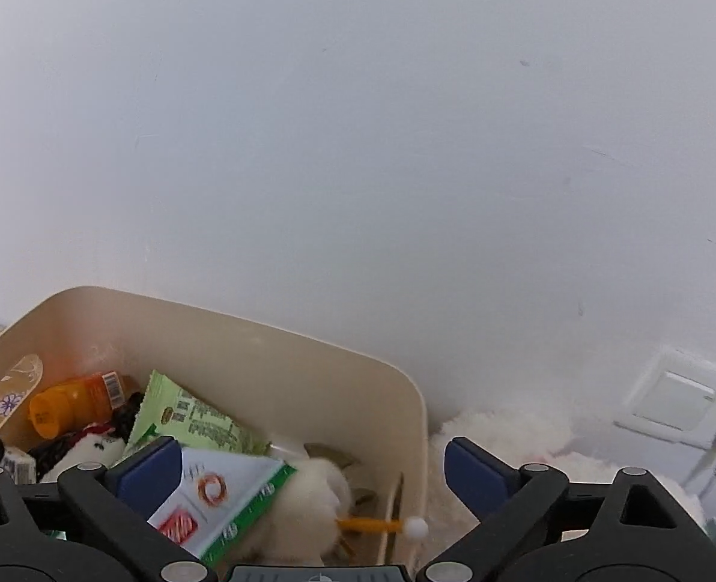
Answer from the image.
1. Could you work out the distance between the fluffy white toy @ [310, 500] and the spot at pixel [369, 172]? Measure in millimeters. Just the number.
198
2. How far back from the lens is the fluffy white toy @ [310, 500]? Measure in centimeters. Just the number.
21.5
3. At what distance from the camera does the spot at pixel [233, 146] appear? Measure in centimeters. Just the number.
28.3
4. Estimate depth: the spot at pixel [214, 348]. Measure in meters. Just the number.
0.327
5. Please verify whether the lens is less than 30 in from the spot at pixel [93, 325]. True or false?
true
